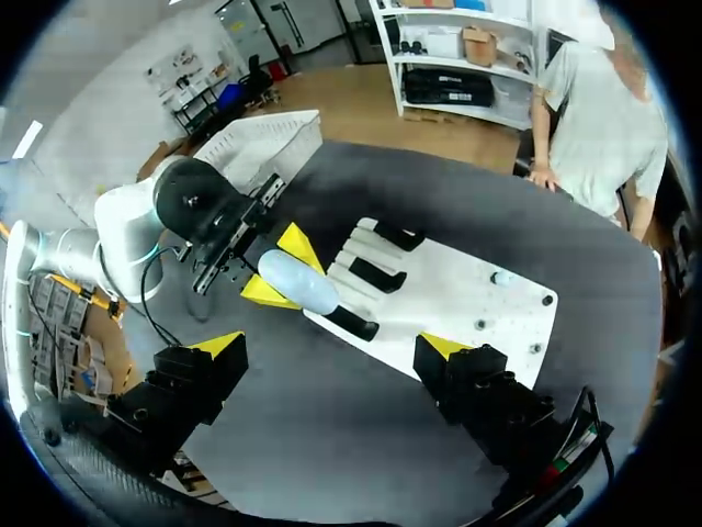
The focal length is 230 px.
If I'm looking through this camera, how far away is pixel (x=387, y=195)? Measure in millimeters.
345mm.
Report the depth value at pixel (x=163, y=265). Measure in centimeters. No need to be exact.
44cm.
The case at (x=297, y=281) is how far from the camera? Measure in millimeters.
134mm.
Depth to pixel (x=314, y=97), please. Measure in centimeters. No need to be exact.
242cm.
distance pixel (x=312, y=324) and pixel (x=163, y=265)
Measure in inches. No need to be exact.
17in.
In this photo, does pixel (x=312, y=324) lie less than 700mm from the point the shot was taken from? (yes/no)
Yes.
